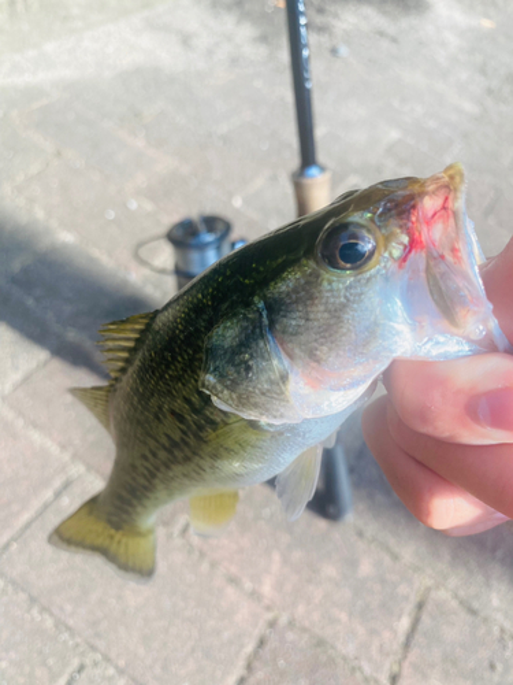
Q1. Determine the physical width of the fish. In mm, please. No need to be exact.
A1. 58mm.

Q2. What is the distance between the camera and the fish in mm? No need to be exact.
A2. 196mm.

